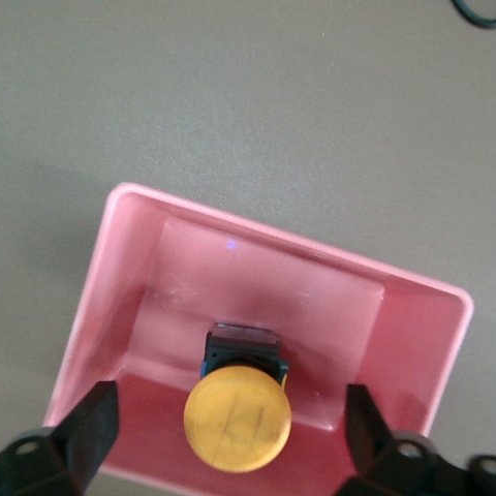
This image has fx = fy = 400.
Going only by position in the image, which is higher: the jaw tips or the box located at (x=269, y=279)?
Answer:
the box located at (x=269, y=279)
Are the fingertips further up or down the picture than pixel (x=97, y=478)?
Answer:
up
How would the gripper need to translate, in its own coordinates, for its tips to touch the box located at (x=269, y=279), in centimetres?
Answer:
right by 1.5, up by 3.6 and forward by 6.6
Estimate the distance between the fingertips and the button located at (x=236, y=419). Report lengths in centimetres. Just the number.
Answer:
1.9
